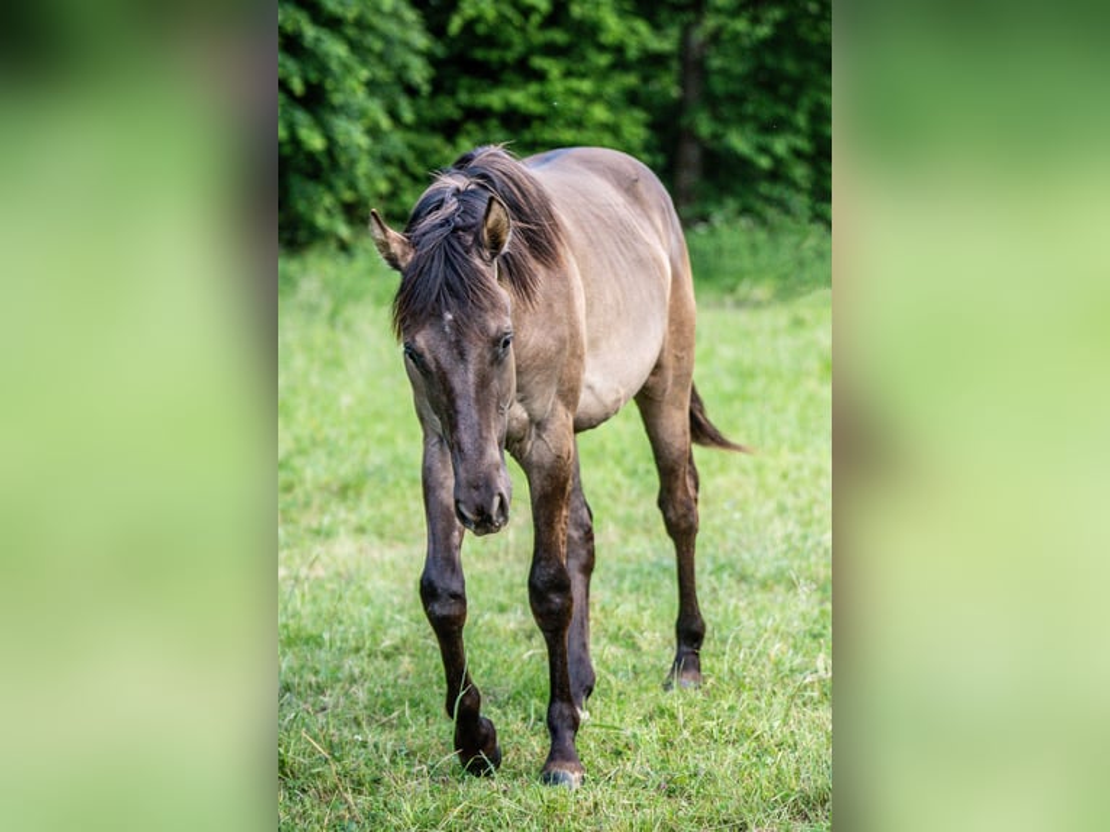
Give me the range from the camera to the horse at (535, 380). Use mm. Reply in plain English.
The horse at (535, 380) has a depth from the camera of 3645 mm.

